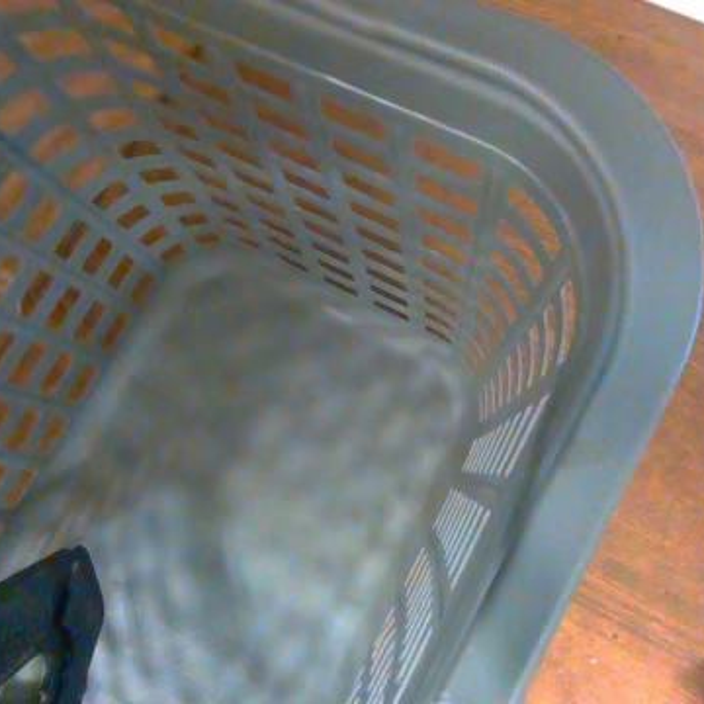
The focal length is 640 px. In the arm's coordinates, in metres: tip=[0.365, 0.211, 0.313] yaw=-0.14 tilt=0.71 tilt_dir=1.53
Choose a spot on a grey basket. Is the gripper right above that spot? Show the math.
Grey basket: pixel (51, 145)
Going straight down, the gripper lands at: (459, 529)
Offset right in the image ≈ -0.193 m
Offset up in the image ≈ 0.182 m
Image right, in the arm's axes = (cos(yaw), sin(yaw)) = (cos(-0.14), sin(-0.14)) = (0.990, -0.140)
Image up, in the arm's axes = (-sin(yaw), cos(yaw)) = (0.140, 0.990)
Move = offset right × image right + offset up × image up = -0.193 × (0.990, -0.140) + 0.182 × (0.140, 0.990) = (-0.166, 0.207) m
New position = tip + move = (0.365, 0.211) + (-0.166, 0.207) = (0.199, 0.418) m
Distance to move = √((-0.166)² + 0.207²) = 0.265 m
Lined up (within 0.02 m)? 0.265 ≥ 0.02, so no
